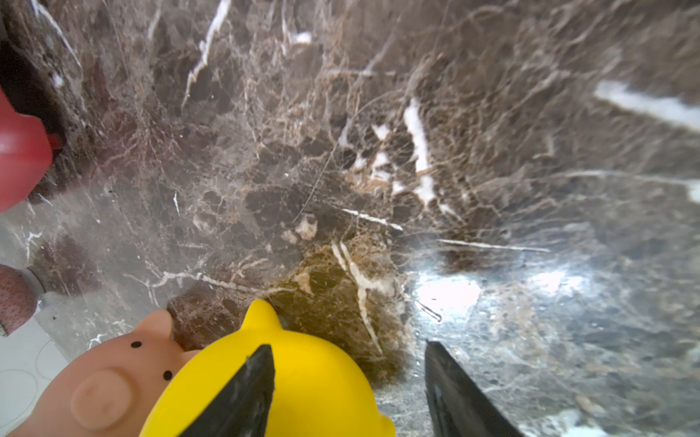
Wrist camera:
is the peach-pink rounded plastic piggy bank at (109, 378) left of the jaws
Answer yes or no. Answer: Yes
Would moving the gripper 0.07 m in its pointing direction leave it still before the peach-pink rounded plastic piggy bank at (109, 378)? Answer yes or no. Answer: No
